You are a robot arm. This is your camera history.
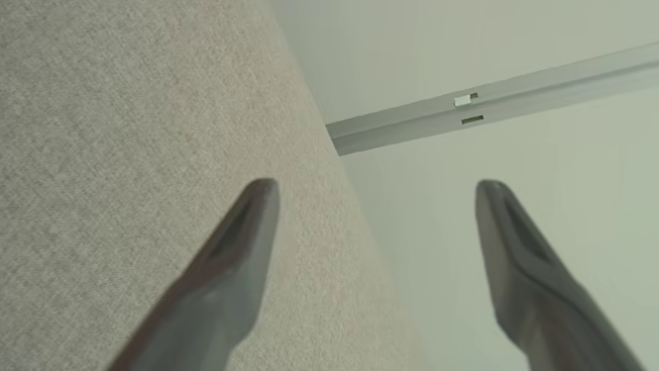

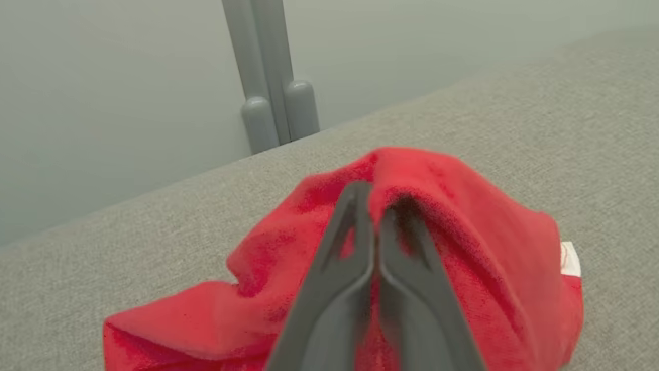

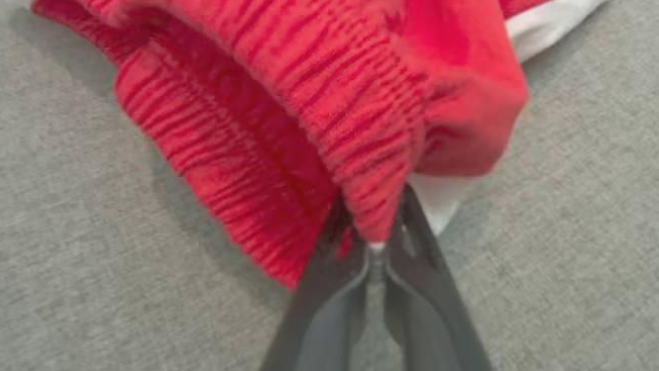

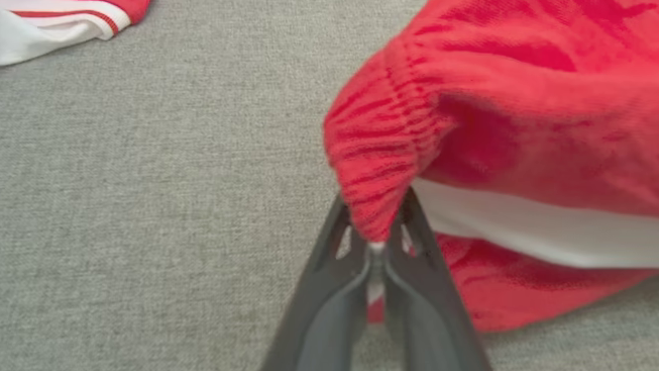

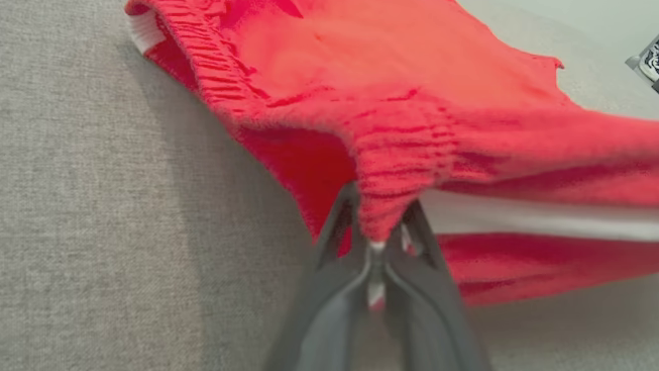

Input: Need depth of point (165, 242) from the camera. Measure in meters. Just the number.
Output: 0.168
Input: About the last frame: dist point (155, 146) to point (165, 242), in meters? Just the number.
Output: 0.041
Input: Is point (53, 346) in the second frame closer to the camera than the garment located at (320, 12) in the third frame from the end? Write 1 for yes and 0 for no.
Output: 0
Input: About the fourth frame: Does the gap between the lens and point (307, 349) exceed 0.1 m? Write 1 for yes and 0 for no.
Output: 0
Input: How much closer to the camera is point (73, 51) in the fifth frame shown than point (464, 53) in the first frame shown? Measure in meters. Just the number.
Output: 0.505
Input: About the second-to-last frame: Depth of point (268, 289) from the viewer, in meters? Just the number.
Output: 0.148
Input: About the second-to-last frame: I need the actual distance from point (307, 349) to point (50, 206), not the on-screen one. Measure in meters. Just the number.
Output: 0.134
